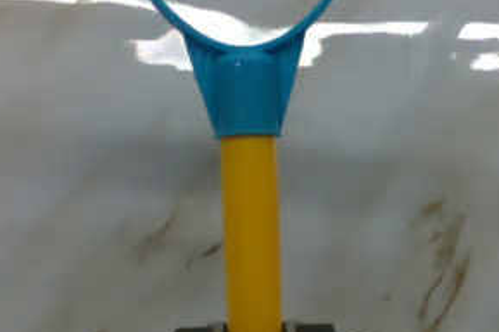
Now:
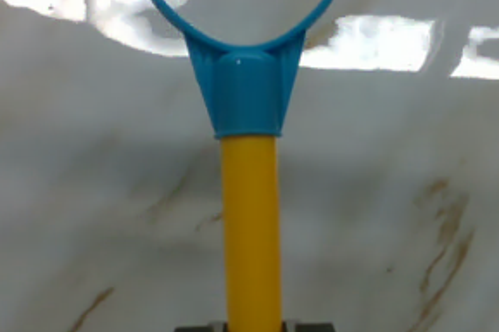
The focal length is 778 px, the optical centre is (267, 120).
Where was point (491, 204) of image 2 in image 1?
[490, 219]
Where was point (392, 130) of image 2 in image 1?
[388, 147]
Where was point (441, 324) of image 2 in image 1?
out of view
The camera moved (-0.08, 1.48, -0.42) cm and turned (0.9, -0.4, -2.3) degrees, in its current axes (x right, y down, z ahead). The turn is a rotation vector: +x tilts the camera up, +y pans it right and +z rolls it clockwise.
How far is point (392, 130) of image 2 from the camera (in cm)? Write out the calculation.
Same point in image 1: (388, 147)
Lens distortion: small
Corrected for the turn = (388, 147) rotated by (-0.9, 0.4, 2.3) degrees = (392, 164)
Disparity in y = 164 - 130 = 34 px
Pixels from centre = 164 - 120 = 44 px
Depth = (focal length * move down - pixels from centre * move ahead) / disparity = (778 * 1.48 - 44 * (-0.42)) / 34 = (1151.44 - (-18.48)) / 34 = 1169.92 / 34 = 34.4 cm
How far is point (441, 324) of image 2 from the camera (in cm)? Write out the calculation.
Same point in image 1: out of view, so can't triangulate
Depth by eye ≈ 31.4 cm
